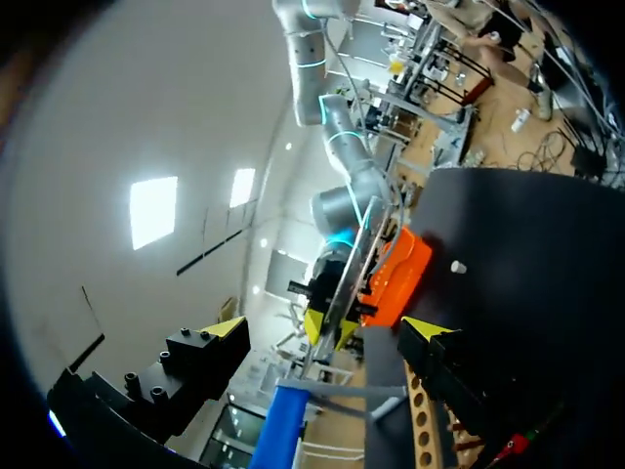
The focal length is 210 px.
Measured in 3D, the distance from the point at <261, 355> to the point at <278, 97> is 5.62 m.
From the camera's viewpoint, the farther of the point at <187, 307> and the point at <215, 252> is the point at <215, 252>.
The point at <187, 307> and the point at <354, 105> sit about 3.37 m from each other.
The point at <354, 105> and the point at <490, 311> differ in depth, and the closer of them is the point at <490, 311>.
Relative to the camera, the point at <278, 97> sits at a depth of 2.89 m.
Between the point at <438, 139> and the point at <261, 355>, the one that lies farther from the camera is the point at <261, 355>.
